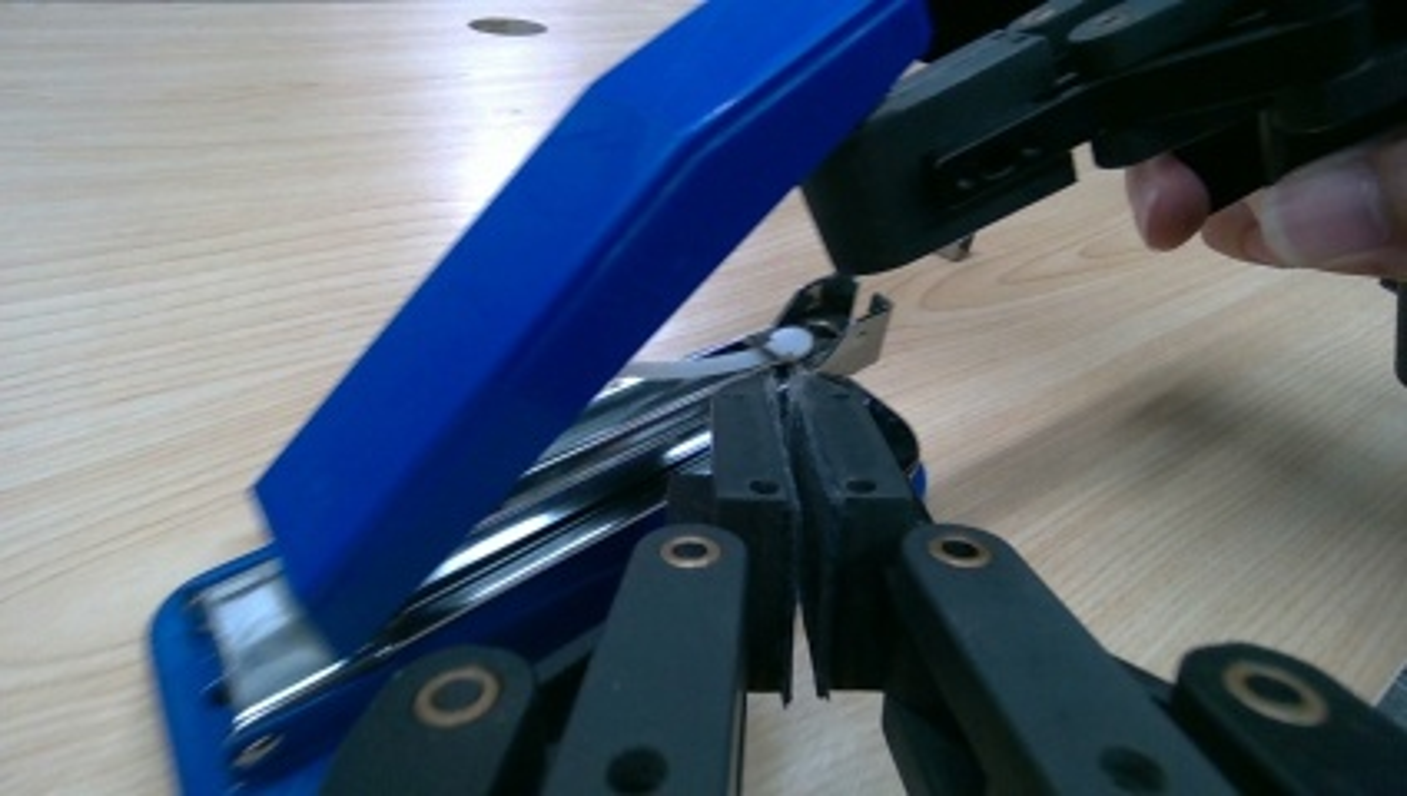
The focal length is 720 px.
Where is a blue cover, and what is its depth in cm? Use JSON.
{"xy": [715, 117], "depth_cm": 8.5}
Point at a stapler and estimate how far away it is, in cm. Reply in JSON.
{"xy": [496, 462], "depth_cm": 8.7}
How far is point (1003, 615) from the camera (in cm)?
6.0
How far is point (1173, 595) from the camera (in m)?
0.141
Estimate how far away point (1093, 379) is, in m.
0.200
